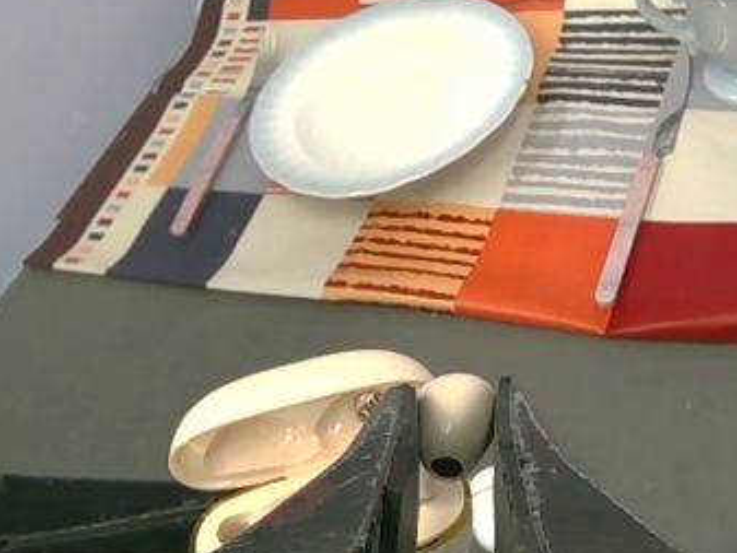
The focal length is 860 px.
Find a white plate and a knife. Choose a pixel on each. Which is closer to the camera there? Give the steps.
White plate: at (392, 90), depth ≈ 64.0 cm
Knife: at (637, 199), depth ≈ 52.6 cm
Depths: 52.6 < 64.0
Closer: knife
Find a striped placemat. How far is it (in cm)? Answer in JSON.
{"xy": [550, 254], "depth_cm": 52.3}
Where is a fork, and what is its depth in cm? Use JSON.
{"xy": [211, 156], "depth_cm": 66.8}
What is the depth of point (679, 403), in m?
0.45
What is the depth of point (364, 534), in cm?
8.4
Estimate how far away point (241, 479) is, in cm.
16.7
